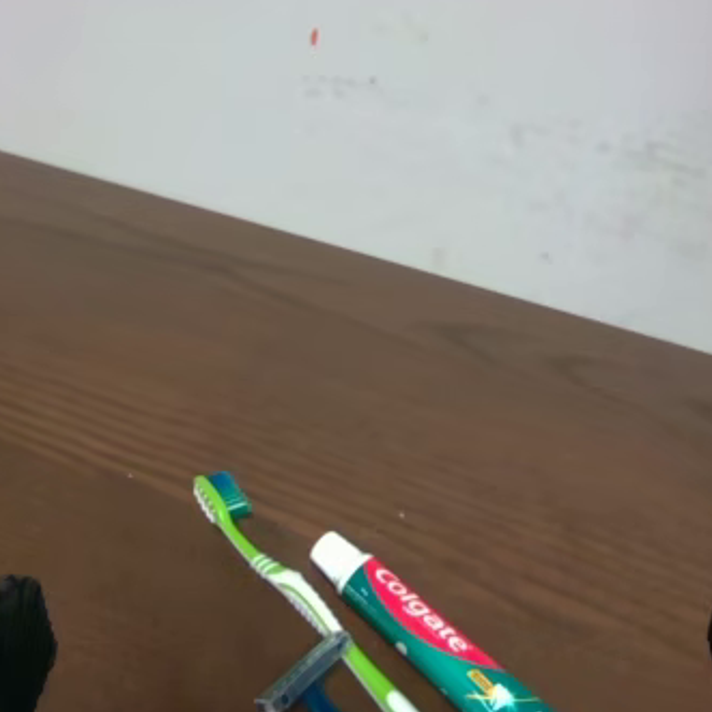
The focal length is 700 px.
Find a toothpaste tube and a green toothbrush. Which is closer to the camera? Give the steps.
Toothpaste tube: at (442, 650), depth ≈ 27.1 cm
Green toothbrush: at (222, 500), depth ≈ 32.7 cm
Compare the depths: 27.1 < 32.7
Closer: toothpaste tube
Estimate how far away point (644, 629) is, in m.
0.325
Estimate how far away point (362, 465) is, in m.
0.386
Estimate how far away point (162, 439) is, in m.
0.371
